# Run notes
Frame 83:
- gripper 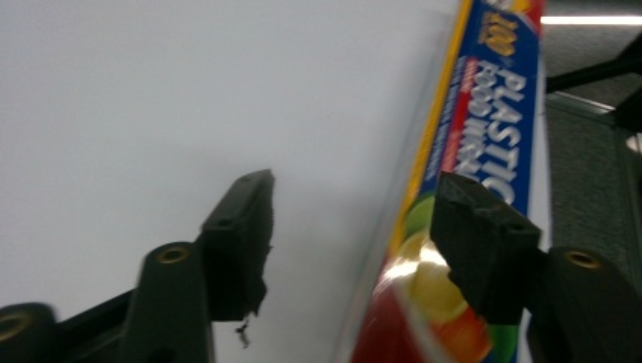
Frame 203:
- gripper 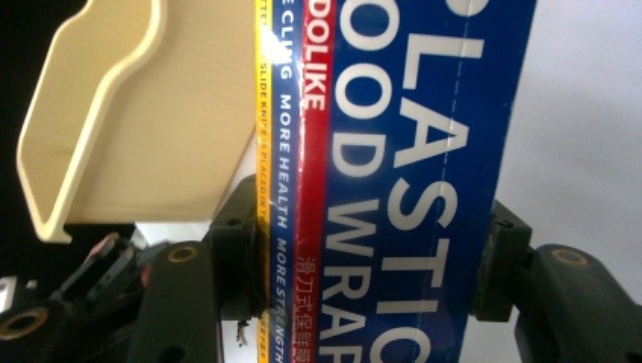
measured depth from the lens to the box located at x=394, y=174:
7.0 centimetres
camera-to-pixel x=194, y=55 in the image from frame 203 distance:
26.8 centimetres
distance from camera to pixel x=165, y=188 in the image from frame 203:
31.4 centimetres
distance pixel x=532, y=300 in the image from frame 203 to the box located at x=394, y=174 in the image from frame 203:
4.1 centimetres
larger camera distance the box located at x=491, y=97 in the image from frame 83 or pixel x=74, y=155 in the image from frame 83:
pixel x=74, y=155 in the image from frame 83
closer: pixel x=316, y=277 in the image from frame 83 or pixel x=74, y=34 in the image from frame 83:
pixel x=316, y=277 in the image from frame 83
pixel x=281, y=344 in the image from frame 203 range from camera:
8.0 centimetres
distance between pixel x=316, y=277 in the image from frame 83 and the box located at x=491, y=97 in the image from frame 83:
12.8 centimetres
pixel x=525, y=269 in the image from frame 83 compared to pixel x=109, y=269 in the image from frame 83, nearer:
pixel x=525, y=269 in the image from frame 83
